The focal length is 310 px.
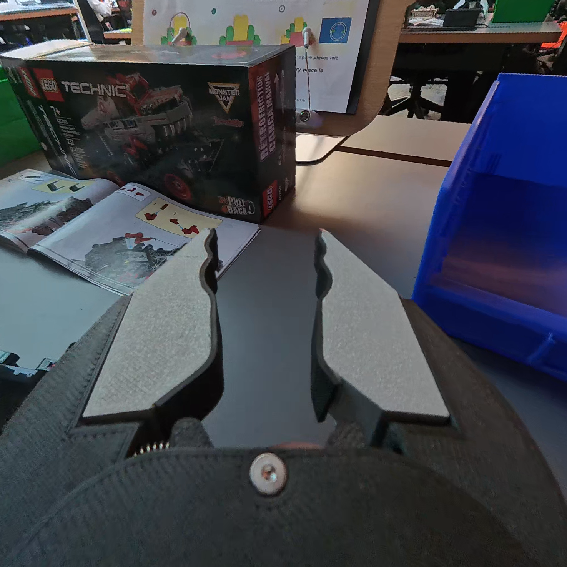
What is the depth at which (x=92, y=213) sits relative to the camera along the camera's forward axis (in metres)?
0.307

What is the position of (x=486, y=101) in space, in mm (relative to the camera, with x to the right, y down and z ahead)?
(165, -150, 251)

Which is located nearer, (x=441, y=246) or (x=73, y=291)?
(x=441, y=246)

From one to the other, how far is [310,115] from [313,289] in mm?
204

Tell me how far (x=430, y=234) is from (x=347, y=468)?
14.3 centimetres

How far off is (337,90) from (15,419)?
369mm

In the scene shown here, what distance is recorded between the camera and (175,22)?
1.178ft

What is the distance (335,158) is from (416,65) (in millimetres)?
1364

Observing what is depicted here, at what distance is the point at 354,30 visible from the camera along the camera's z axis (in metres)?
0.306

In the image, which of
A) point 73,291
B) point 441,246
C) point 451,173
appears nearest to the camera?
point 451,173

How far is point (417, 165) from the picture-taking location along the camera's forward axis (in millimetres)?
398

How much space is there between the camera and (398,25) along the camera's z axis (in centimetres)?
29.6

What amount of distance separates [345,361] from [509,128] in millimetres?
395

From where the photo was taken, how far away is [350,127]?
0.333 metres

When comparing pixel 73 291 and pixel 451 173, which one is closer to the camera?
pixel 451 173

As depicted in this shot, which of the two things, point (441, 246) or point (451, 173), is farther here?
point (441, 246)

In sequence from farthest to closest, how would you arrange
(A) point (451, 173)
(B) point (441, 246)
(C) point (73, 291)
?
1. (C) point (73, 291)
2. (B) point (441, 246)
3. (A) point (451, 173)

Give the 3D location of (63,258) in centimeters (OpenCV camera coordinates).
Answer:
(-19.8, -2.4, 26.8)

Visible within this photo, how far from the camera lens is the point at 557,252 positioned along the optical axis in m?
0.274

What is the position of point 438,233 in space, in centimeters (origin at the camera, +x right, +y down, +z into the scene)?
(8.1, -2.7, 16.7)

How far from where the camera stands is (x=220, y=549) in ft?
0.146

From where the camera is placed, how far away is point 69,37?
264.6 cm

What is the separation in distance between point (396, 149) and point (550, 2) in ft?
4.992
